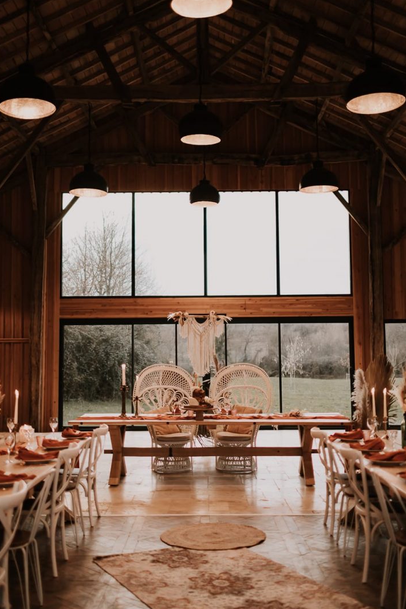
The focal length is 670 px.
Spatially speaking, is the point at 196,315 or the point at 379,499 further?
the point at 196,315

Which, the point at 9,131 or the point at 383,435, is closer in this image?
the point at 383,435

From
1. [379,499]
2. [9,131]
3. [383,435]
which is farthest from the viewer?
[9,131]

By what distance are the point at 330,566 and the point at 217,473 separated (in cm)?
371

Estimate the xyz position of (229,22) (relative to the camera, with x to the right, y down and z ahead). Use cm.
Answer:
(45, -473, 1117)

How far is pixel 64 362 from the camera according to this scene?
13237mm

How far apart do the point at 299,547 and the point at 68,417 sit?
27.7 feet

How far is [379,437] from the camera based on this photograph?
226 inches

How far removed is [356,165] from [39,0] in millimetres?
7079

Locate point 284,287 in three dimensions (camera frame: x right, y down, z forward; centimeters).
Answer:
(162, -35, 1331)

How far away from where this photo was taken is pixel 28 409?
12618mm

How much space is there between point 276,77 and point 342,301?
179 inches

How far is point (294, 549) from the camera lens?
531 centimetres

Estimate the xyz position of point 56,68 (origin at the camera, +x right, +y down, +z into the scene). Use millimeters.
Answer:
(-2274, -3679, 10375)

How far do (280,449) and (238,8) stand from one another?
21.1 ft

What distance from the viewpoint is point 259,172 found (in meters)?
13.5

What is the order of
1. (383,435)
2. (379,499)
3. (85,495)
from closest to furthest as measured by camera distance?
(379,499) → (383,435) → (85,495)

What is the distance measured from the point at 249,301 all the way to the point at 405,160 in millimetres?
4043

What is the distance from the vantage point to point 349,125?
496 inches

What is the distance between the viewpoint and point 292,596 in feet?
14.1

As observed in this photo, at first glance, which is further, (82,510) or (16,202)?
(16,202)

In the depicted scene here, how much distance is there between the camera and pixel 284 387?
1316 cm

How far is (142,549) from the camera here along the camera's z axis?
5.33 meters
